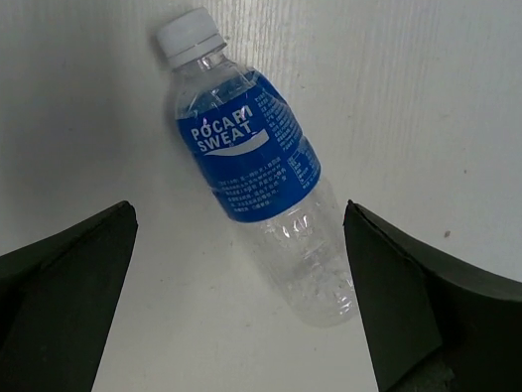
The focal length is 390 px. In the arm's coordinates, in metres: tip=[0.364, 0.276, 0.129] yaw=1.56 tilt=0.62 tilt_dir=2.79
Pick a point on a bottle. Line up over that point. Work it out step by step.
Bottle: at (240, 130)
Where the gripper would land: (216, 162)
Error right in the picture ≈ 0.012 m
Error up in the picture ≈ 0.018 m
Picture right, in the arm's axes = (cos(yaw), sin(yaw)) = (cos(1.56), sin(1.56)) = (0.011, 1.000)
Picture up, in the arm's axes = (-sin(yaw), cos(yaw)) = (-1.000, 0.011)
Move = error right × picture right + error up × picture up = 0.012 × (0.011, 1.000) + 0.018 × (-1.000, 0.011) = (-0.018, 0.012) m
Goal = tip + move = (0.364, 0.276) + (-0.018, 0.012) = (0.346, 0.288) m
Distance to move = √((-0.018)² + 0.012²) = 0.022 m
Already lined up (within 0.02 m)? 0.022 ≥ 0.02, so no
